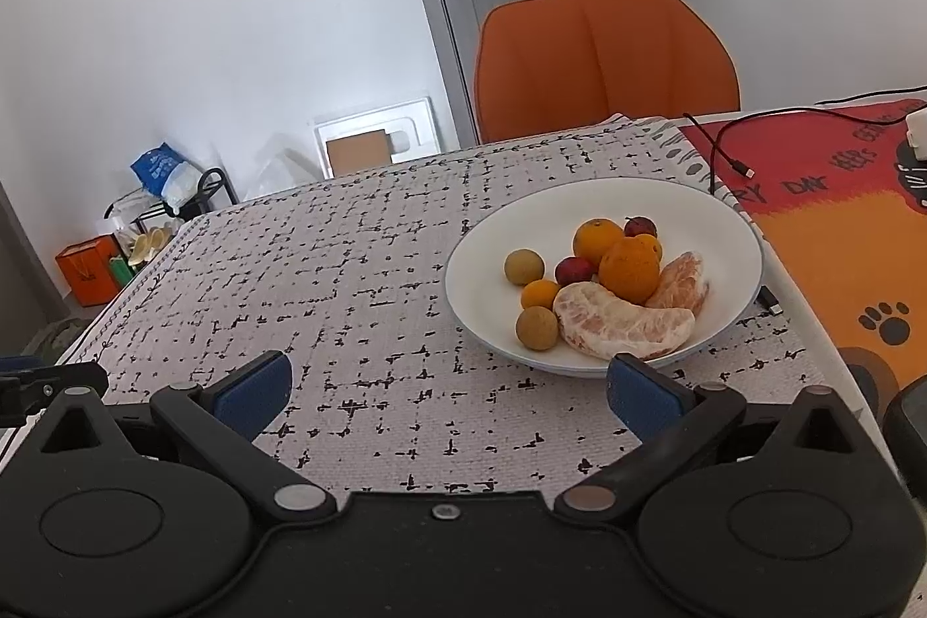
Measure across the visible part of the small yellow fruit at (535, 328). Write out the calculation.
Real span ≈ 2.5 cm
Endpoints: (515, 328), (558, 328)
Span in pixels = 558 − 515 = 43 px
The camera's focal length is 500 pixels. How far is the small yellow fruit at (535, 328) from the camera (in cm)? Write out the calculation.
Distance from the camera = focal length × real span / span in pixels = 500 × 2.5 / 43 = 29.1 cm
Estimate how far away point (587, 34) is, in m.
0.814
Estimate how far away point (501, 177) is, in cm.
51.4
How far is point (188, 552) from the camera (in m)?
0.042
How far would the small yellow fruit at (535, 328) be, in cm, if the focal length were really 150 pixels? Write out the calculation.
Distance from the camera = focal length × real span / span in pixels = 150 × 2.5 / 43 = 8.7 cm
